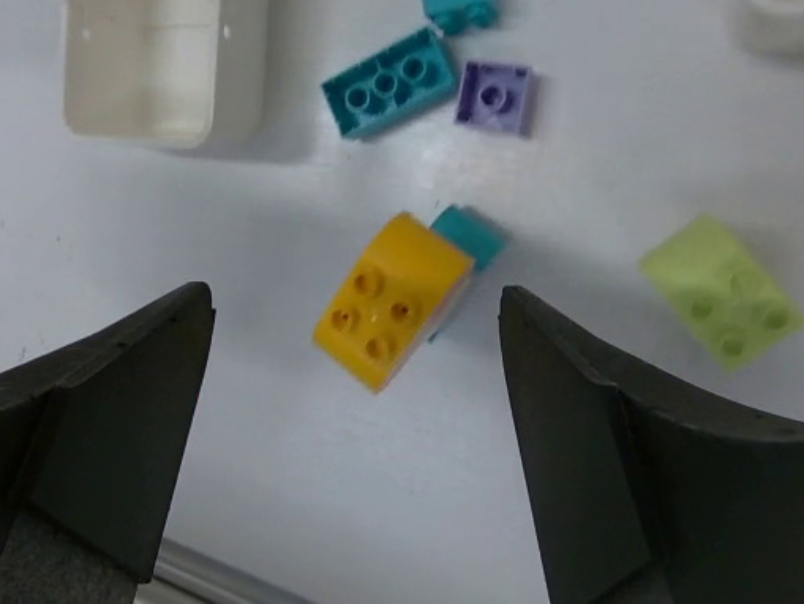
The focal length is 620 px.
Operator: Which way should I push the lime green brick at (x=733, y=307) to get it closer to the yellow brick at (x=389, y=304): right or left, from the camera's view?
Robot: left
Operator: After rotating the photo 90 degrees counterclockwise, is the lime green brick at (x=733, y=307) lower or higher than the yellow brick at (x=389, y=304)?
Robot: higher
Operator: Reading the photo as a north-up map, which of the purple brick at (x=498, y=90) or the yellow brick at (x=389, y=304) would you reach first when walking in from its northern edge?
Robot: the purple brick
Operator: If a tool sits on the right side of the purple brick at (x=498, y=90) in the camera's view and pushes it sideways, will the purple brick at (x=498, y=90) move away from the gripper?
Robot: no
